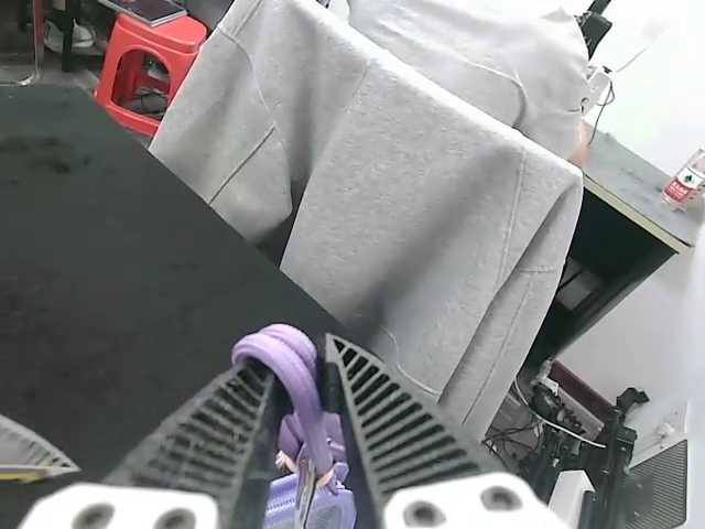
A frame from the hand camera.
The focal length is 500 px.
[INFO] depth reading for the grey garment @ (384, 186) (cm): 59.1
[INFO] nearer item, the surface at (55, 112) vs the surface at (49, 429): surface at (49, 429)
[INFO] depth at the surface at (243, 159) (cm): 66.9
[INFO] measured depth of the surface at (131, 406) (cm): 37.7
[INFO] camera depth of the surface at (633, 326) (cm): 170.9
